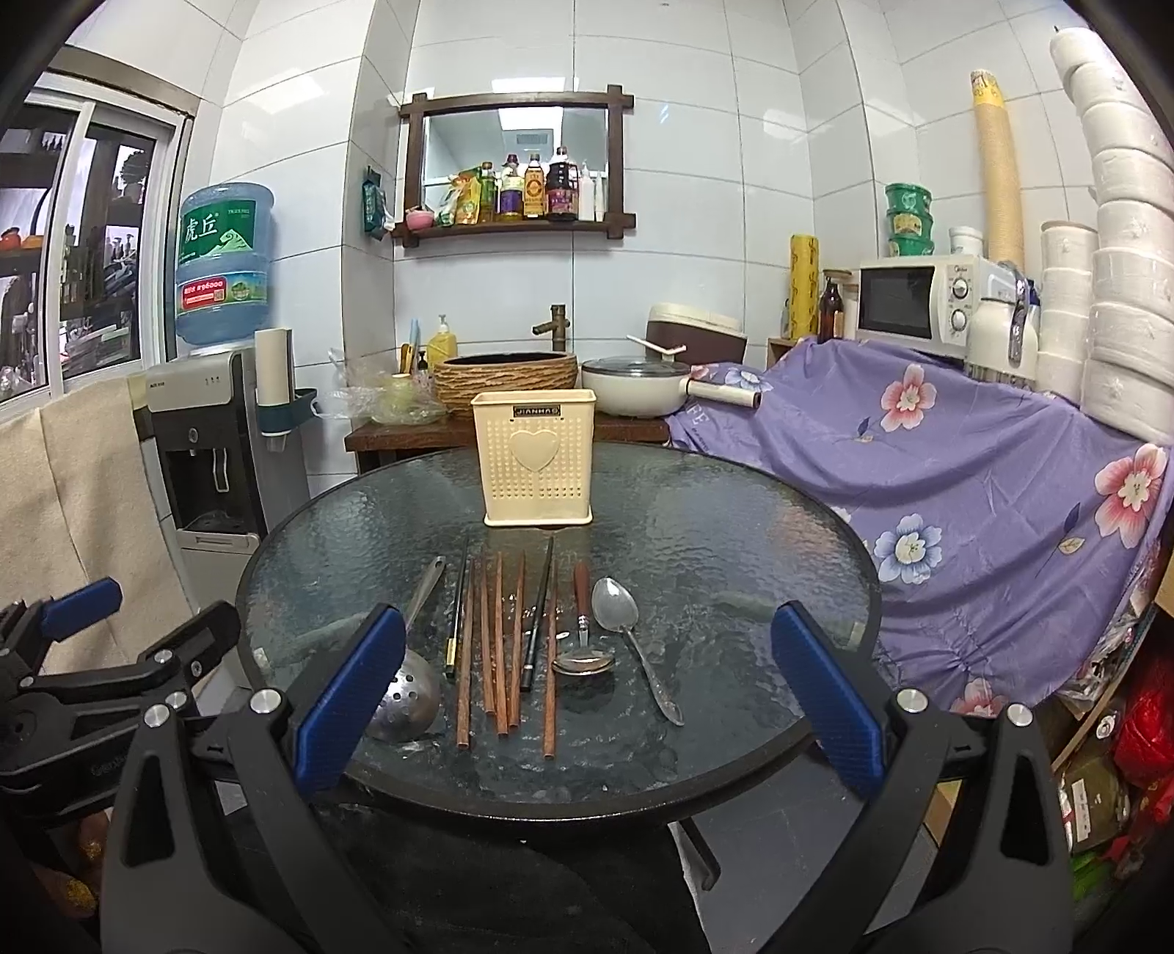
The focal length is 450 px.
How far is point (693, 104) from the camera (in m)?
1.181
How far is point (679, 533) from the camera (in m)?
0.543
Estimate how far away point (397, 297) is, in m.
1.339
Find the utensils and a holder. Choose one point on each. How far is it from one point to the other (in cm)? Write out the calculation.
Utensils: at (513, 638), depth ≈ 34.8 cm
Holder: at (533, 458), depth ≈ 53.0 cm
Gap in the image plane ≈ 15.3 cm
Depth gap = 53.0 − 34.8 = 18.2 cm
Straight-line distance = √(gap in the image plane² + depth gap²) = √(15.3² + 18.2²) = 23.8 cm
